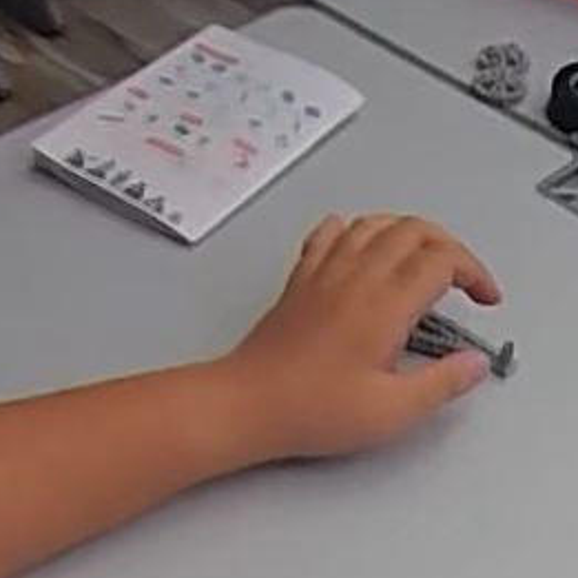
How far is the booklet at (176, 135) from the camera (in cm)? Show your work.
Edge pixels: (33, 160), (361, 97)
True size ~ 17.9 cm
Size in pixels = sqrt((361 - 33)**2 + (160 - 97)**2) = 334 px
Focal length ~ 1260 px
Depth = focal length * true size / size in pixels = 1260 * 17.9 / 334 = 67.5 cm
